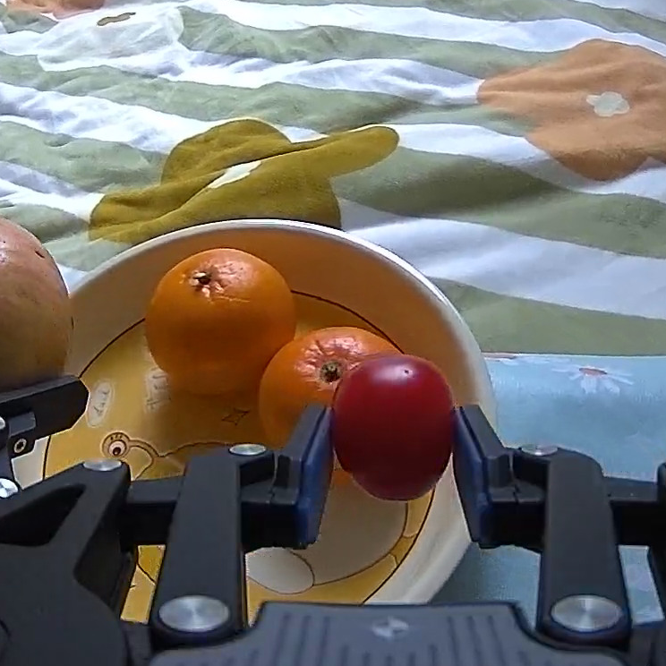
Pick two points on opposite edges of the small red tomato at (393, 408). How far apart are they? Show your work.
Physical size ≈ 3.2 cm
Opposite edges: (393, 354), (393, 499)
Size in pixels = 499 − 354 = 145 px
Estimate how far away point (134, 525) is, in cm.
8.7
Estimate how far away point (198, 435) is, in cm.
25.6
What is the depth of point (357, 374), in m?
0.143
